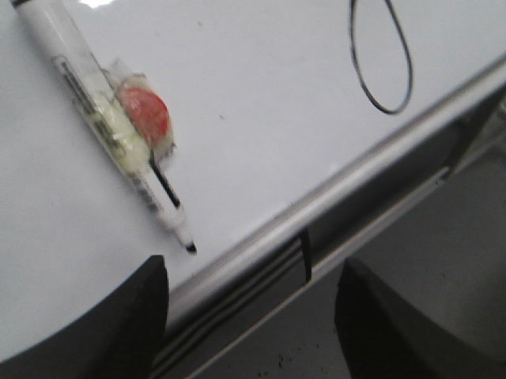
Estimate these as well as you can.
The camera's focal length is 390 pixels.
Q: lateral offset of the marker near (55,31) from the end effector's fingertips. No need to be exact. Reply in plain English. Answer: The horizontal offset in the image from the tool tip to the marker near (55,31) is 7 cm left.
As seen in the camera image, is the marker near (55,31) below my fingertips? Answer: No.
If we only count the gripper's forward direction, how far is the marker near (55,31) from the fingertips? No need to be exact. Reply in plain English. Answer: For the fingertips to be even with the marker near (55,31), the arm must advance 5 cm.
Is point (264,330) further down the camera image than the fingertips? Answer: Yes.
